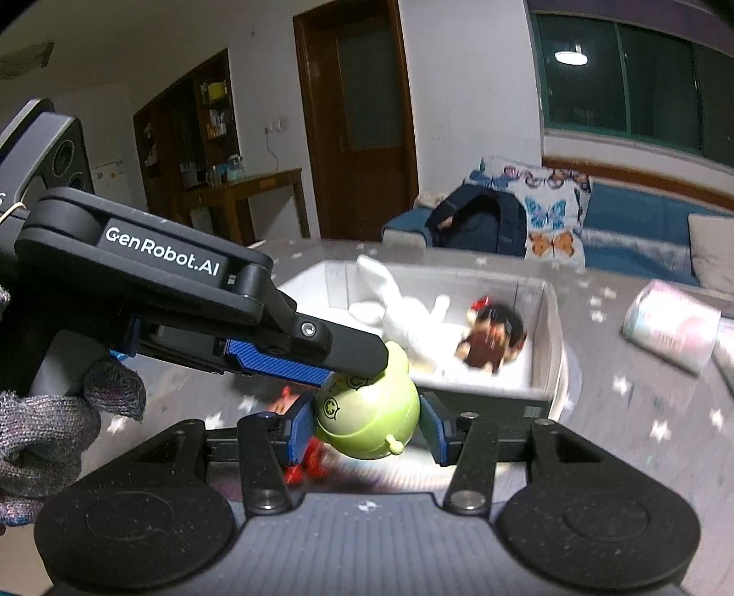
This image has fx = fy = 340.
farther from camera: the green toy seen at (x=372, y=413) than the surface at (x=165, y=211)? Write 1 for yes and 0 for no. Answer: 0
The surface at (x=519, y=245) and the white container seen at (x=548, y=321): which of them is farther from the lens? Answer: the surface at (x=519, y=245)
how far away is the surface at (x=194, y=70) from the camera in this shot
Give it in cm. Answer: 245.1cm
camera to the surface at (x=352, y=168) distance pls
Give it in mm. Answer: 2494mm
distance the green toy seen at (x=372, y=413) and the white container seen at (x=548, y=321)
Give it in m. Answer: 0.207m
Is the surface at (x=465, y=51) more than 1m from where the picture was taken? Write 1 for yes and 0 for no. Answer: 1
